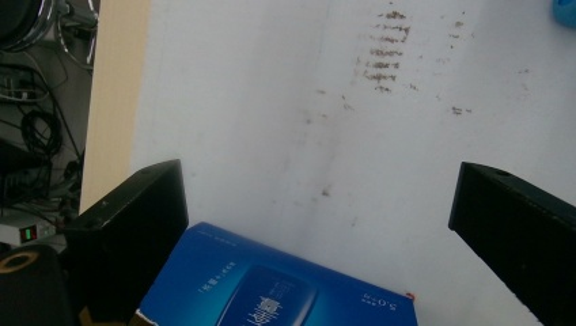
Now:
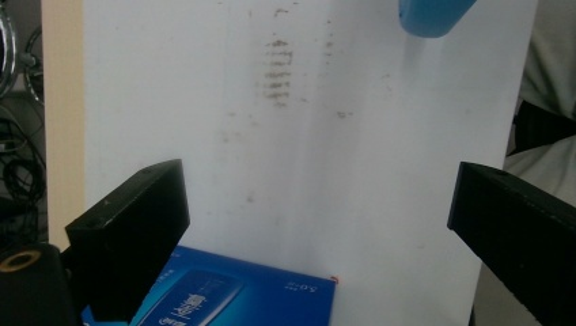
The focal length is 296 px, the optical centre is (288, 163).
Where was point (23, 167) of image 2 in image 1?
[42, 120]
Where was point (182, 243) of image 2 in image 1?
[234, 232]
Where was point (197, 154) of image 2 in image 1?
[271, 132]
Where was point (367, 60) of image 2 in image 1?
[504, 49]
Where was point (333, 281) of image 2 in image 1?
[409, 299]
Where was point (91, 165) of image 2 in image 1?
[142, 128]
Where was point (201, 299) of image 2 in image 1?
[276, 305]
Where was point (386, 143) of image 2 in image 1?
[507, 151]
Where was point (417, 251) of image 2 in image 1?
hidden
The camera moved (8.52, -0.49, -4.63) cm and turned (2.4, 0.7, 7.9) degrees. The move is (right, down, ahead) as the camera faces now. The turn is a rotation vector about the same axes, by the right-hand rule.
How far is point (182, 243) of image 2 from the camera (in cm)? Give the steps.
In image 1: (234, 232)
Lens distortion: small
With the camera's turn undone = (234, 232) rotated by (-2.4, -0.7, -7.9) degrees = (241, 252)
Parallax in x = 241 - 182 = 59 px
Pixels from centre = 241 - 288 = -47 px
Depth = (focal length * move right - pixels from centre * move ahead) / parallax = (296 * 8.52 - (-47) * (-4.63)) / 59 = (2521.92 - 217.61) / 59 = 2304.31 / 59 = 39.1 cm
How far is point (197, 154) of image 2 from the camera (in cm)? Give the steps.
In image 1: (271, 132)
Lens distortion: small
With the camera's turn undone = (271, 132) rotated by (-2.4, -0.7, -7.9) degrees = (264, 147)
Parallax in x = 264 - 197 = 67 px
Pixels from centre = 264 - 288 = -24 px
Depth = (focal length * move right - pixels from centre * move ahead) / parallax = (296 * 8.52 - (-24) * (-4.63)) / 67 = (2521.92 - 111.12) / 67 = 2410.8 / 67 = 36.0 cm
